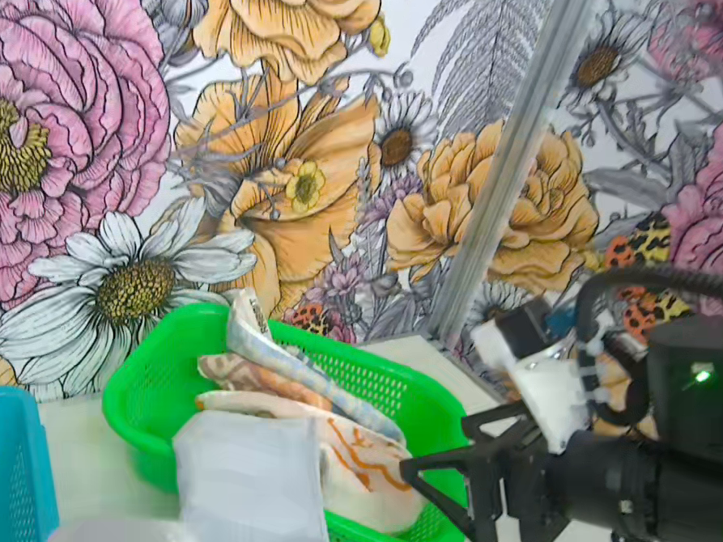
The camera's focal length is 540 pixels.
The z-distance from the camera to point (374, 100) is 0.740 m.
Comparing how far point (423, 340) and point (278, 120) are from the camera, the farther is point (423, 340).
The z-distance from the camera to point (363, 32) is 0.686 m.
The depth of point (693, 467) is 0.361 m.
